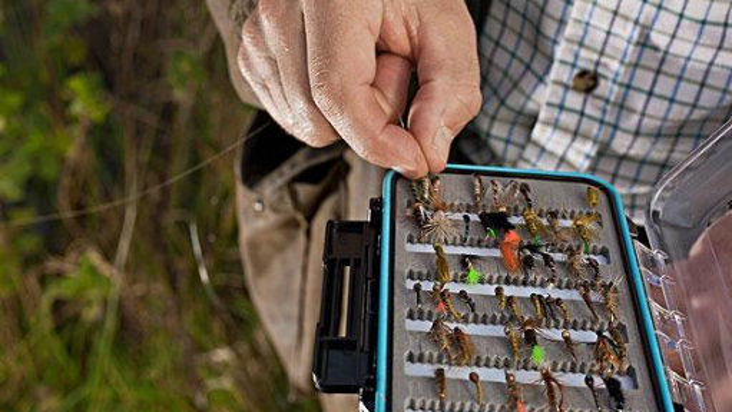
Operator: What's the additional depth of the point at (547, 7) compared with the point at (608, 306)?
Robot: 9.9 cm
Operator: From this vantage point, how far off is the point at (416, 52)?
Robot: 53.4 cm
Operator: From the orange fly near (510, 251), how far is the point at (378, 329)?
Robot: 6.5 cm
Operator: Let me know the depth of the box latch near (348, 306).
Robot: 48.4 cm
